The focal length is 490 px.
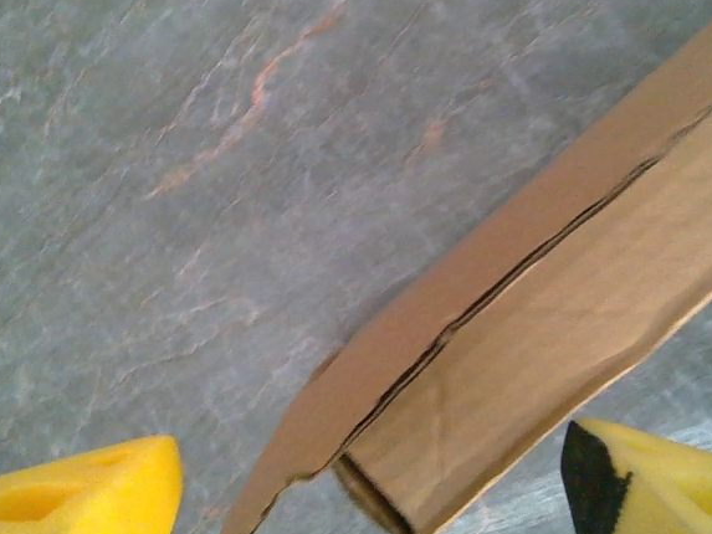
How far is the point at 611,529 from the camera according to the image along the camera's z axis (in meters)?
0.075

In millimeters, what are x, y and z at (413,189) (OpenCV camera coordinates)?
(35, -48, 301)

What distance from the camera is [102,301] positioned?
312mm

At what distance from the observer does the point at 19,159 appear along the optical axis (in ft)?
1.054

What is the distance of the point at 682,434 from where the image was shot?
0.922 ft

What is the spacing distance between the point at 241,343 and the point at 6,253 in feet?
0.547

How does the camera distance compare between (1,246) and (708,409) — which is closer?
(708,409)

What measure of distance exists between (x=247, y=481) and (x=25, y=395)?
0.154 metres

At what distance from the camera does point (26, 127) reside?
1.056 feet

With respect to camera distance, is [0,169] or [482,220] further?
[0,169]

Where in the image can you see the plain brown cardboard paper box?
(568,301)

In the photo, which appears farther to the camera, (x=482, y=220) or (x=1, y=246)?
(x=1, y=246)

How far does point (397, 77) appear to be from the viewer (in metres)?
0.305

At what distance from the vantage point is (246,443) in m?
0.300

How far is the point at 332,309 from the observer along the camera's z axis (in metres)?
0.301

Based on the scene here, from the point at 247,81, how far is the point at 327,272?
0.437ft

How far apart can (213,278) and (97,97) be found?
0.143 m

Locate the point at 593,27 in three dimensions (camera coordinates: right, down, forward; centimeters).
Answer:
(14.7, -14.8, 29.8)
